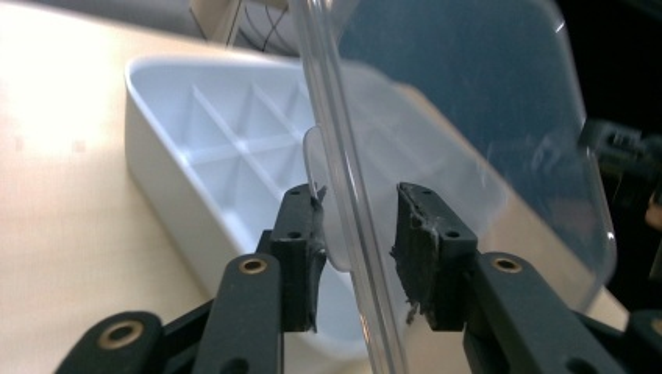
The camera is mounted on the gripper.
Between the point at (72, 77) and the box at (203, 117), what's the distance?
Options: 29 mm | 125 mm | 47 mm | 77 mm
125 mm
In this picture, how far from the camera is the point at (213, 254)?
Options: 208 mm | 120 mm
208 mm
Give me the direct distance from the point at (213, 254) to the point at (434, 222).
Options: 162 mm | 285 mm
162 mm
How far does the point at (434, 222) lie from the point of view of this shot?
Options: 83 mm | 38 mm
83 mm
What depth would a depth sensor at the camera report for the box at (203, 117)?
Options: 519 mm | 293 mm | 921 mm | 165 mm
293 mm
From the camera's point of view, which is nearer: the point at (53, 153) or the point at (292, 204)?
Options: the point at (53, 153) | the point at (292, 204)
the point at (292, 204)
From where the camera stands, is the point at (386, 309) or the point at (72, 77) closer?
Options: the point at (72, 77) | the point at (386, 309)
the point at (386, 309)
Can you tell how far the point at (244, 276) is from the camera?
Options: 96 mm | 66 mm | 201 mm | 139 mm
66 mm
